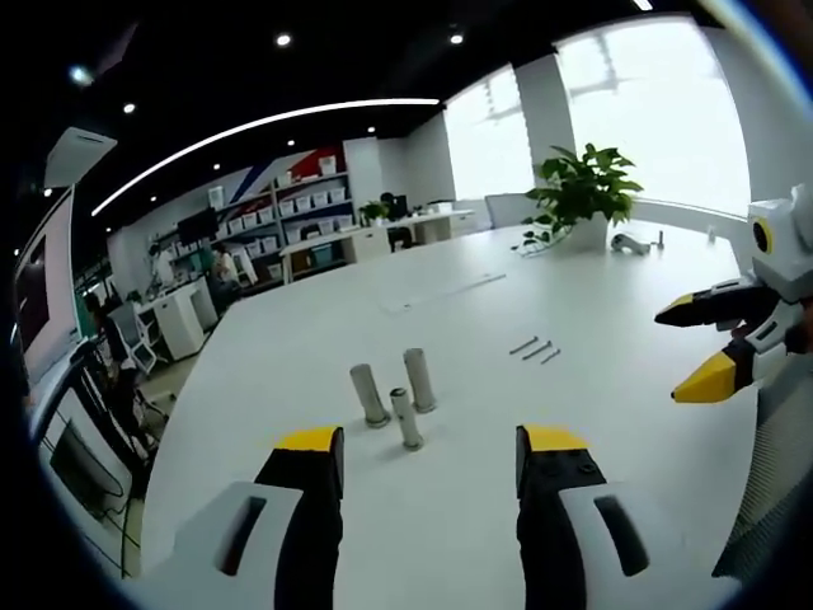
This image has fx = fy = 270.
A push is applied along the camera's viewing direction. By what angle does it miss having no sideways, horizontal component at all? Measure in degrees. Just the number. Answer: 69
